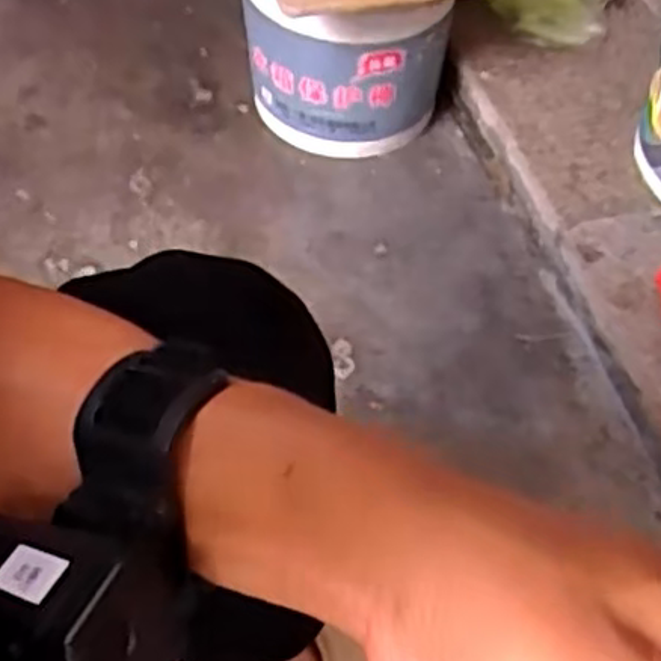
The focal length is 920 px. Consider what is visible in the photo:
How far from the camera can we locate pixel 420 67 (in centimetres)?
103.6

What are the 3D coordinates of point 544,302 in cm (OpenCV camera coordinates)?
(23.8, -3.1, 99.5)

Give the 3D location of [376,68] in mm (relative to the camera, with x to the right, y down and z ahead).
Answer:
(53, -288, 1002)

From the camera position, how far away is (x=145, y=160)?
1.104 metres

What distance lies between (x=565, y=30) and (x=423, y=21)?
0.867ft

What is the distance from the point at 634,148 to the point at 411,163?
0.870 ft

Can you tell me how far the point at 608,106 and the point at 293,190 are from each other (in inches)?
15.46

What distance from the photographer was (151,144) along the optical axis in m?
1.134

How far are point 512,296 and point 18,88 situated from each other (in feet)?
2.233

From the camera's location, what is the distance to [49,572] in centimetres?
24.0

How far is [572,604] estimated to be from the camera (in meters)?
0.187

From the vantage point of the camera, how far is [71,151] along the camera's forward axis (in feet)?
3.625

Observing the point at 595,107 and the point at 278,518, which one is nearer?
the point at 278,518

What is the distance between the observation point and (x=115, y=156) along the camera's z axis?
110.8cm

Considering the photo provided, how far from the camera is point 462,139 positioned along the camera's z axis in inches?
44.74

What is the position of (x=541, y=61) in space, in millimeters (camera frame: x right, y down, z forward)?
(266, -340, 1127)

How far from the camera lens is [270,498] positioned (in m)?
0.235

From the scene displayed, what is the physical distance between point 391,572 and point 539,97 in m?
0.968

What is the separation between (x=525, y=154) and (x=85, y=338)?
83.1cm
